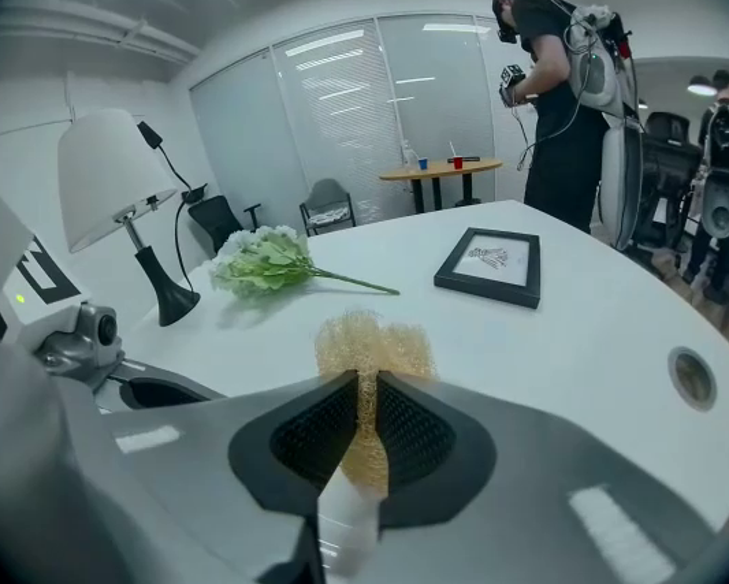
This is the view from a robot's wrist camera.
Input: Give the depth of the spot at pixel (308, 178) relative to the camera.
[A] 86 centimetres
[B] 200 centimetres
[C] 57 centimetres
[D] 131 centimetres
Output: [B]
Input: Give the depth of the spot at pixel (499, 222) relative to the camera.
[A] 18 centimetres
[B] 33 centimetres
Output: [B]
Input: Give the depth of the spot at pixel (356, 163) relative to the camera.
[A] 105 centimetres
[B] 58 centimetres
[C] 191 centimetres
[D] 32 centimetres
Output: [C]
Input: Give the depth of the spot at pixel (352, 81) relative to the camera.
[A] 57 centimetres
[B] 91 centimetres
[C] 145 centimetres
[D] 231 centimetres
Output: [C]
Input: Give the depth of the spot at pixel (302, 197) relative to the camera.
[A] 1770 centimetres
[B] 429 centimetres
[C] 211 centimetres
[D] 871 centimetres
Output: [C]
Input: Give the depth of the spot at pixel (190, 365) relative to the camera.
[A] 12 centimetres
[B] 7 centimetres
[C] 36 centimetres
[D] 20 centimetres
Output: [D]
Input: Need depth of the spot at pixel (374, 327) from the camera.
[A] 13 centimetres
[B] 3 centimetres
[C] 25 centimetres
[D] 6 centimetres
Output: [A]
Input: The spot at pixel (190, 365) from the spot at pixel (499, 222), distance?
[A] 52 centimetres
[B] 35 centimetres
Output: [A]
